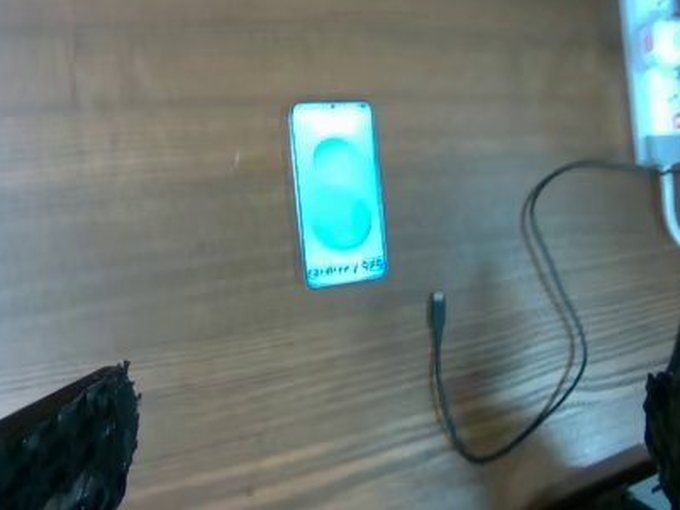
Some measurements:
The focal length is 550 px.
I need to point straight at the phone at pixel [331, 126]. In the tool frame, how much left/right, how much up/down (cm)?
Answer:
Left 5.8 centimetres and down 6.6 centimetres.
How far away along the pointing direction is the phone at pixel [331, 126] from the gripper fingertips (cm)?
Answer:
36.1 centimetres.
